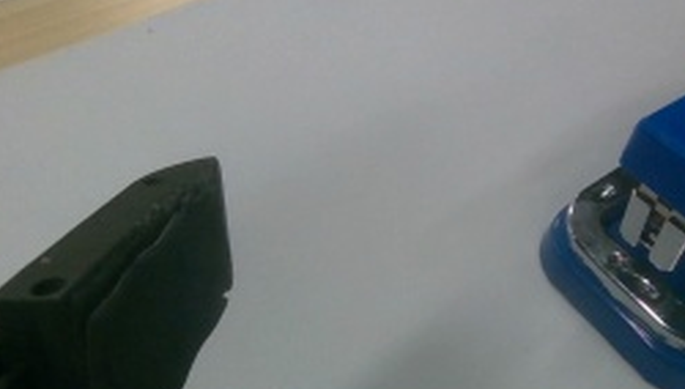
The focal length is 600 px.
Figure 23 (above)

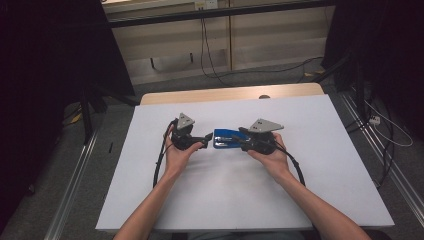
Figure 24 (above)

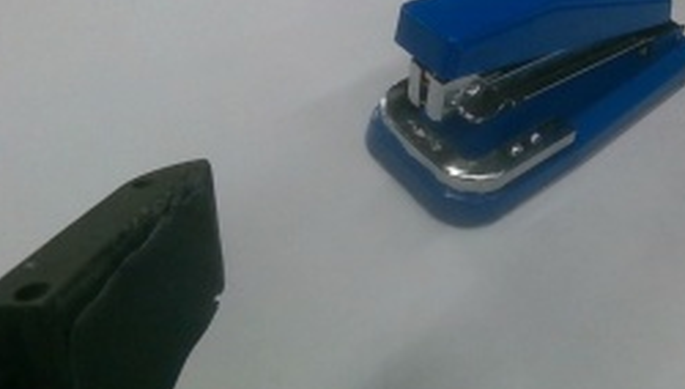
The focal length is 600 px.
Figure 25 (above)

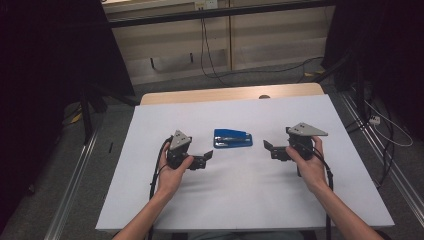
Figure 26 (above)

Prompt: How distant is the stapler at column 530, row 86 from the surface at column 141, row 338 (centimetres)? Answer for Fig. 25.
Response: 14.5

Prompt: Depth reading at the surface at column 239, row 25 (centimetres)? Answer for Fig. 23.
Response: 24.4

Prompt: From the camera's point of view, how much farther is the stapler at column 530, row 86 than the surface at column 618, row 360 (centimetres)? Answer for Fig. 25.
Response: 3.4

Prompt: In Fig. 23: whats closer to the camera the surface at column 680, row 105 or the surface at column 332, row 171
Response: surface at column 680, row 105

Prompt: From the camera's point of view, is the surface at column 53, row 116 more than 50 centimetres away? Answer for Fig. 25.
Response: Nope

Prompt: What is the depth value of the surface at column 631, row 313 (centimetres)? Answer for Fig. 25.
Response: 15.7

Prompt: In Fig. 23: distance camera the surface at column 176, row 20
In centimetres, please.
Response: 25.1

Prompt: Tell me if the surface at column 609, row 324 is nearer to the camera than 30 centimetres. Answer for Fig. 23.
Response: Yep

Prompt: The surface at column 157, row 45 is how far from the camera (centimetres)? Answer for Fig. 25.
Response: 24.7

